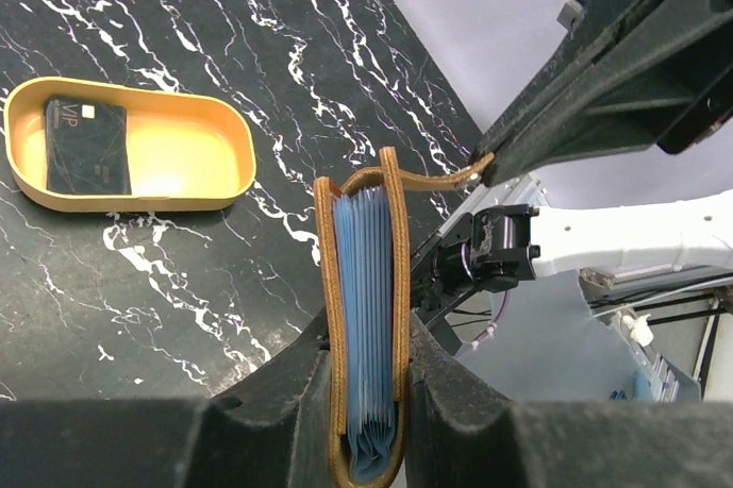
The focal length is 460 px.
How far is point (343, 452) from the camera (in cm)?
9.6
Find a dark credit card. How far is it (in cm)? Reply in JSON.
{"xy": [83, 121], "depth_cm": 37.7}
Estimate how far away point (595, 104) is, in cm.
14.8
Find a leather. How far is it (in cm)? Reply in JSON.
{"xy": [387, 175], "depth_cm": 10.0}
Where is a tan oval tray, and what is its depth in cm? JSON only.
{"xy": [189, 151], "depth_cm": 44.6}
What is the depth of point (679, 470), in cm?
3.0
